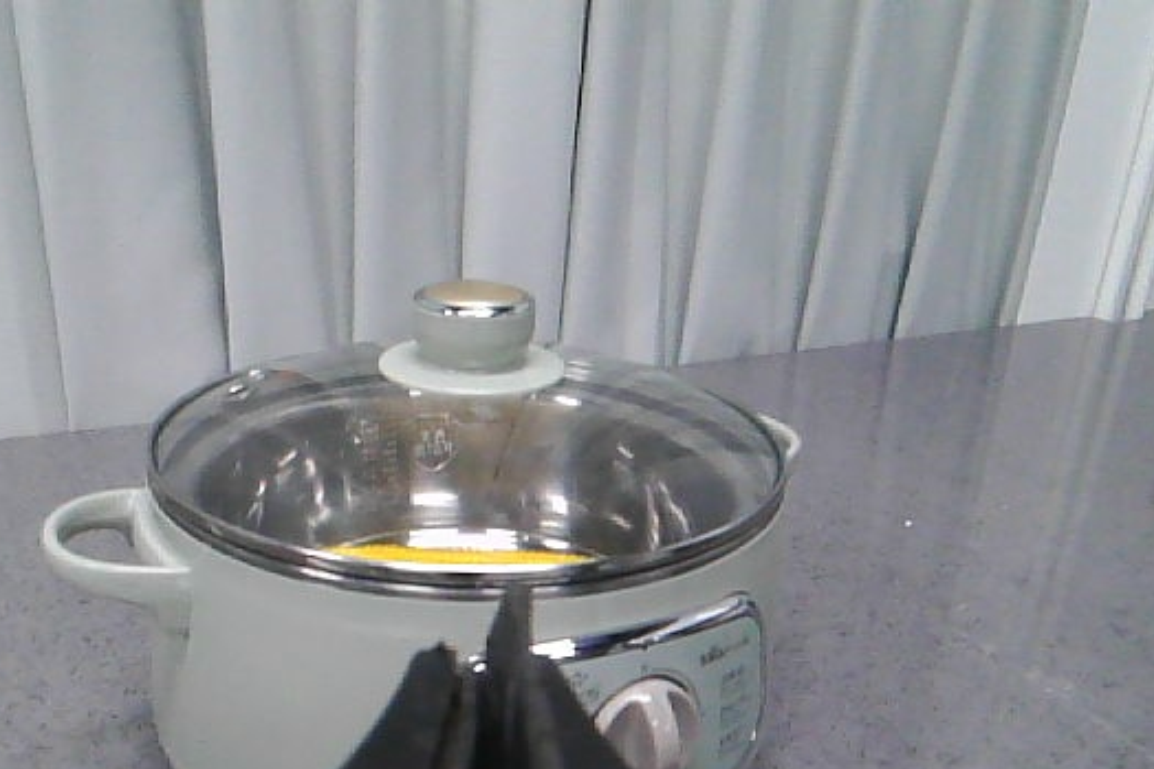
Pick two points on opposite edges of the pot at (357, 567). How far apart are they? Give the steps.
True size: about 23.6 cm
Edge pixels: (61, 576), (781, 544)
Size in the image = sqrt((781 - 61)^2 + (576 - 544)^2) = 721 px
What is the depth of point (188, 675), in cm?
36.4
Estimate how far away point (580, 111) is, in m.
0.866
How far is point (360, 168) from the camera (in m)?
0.793
